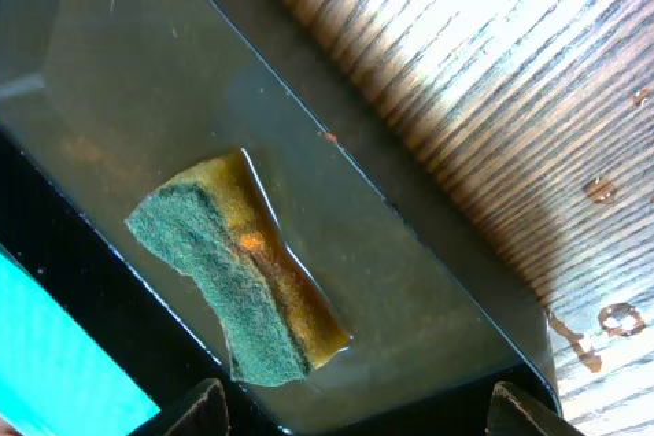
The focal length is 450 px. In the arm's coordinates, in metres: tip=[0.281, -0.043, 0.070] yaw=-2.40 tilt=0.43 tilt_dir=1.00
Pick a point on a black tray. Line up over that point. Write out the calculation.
Black tray: at (455, 254)
Spot straight below the gripper: (446, 241)
Gap right in the picture ≈ 0.008 m
Gap up in the picture ≈ 0.012 m, ignoring height (the point only appears below the landing spot because of the viewpoint)
Picture right, in the arm's axes = (cos(yaw), sin(yaw)) = (cos(-2.40), sin(-2.40)) = (-0.737, -0.675)
Picture up, in the arm's axes = (-sin(yaw), cos(yaw)) = (0.675, -0.737)
Move = gap right × picture right + gap up × picture up = 0.008 × (-0.737, -0.675) + 0.012 × (0.675, -0.737) = (0.002, -0.014) m
Target = tip + move = (0.281, -0.043) + (0.002, -0.014) = (0.283, -0.057) m
Distance to move = √(0.002² + (-0.014)²) = 0.014 m
Lined up already (within 0.02 m)? 0.014 < 0.02, so yes
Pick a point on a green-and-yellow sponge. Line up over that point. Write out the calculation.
Green-and-yellow sponge: at (243, 261)
Spot straight below the gripper: (446, 241)
Gap right in the picture ≈ -0.069 m
Gap up in the picture ≈ -0.012 m
Picture right, in the arm's axes = (cos(yaw), sin(yaw)) = (cos(-2.40), sin(-2.40)) = (-0.737, -0.675)
Picture up, in the arm's axes = (-sin(yaw), cos(yaw)) = (0.675, -0.737)
Move = gap right × picture right + gap up × picture up = -0.069 × (-0.737, -0.675) + (-0.012) × (0.675, -0.737) = (0.043, 0.055) m
Target = tip + move = (0.281, -0.043) + (0.043, 0.055) = (0.324, 0.012) m
Distance to move = √(0.043² + 0.055²) = 0.070 m
Lined up already (within 0.02 m)? 0.070 ≥ 0.02, so no
